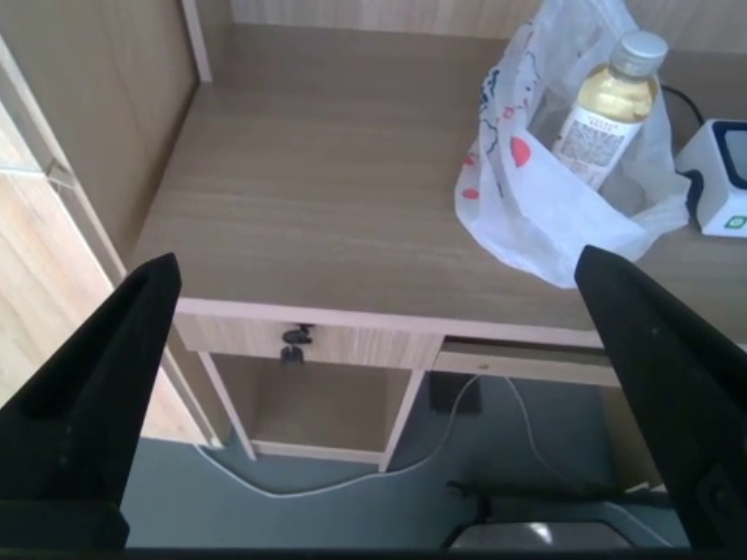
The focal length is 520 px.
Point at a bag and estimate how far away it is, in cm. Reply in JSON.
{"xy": [534, 215], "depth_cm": 45.0}
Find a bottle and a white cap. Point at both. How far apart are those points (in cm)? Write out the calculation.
Bottle: pixel (617, 94), depth ≈ 42.2 cm
White cap: pixel (637, 55), depth ≈ 39.9 cm
Gap in the image plane ≈ 2.2 cm
Depth gap = 42.2 - 39.9 = 2.3 cm
Distance = √(gap in the image plane² + depth gap²) = √(2.2² + 2.3²) = 3.2 cm
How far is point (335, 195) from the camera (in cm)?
53.9
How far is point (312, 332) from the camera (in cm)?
51.5
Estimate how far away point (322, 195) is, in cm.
53.9
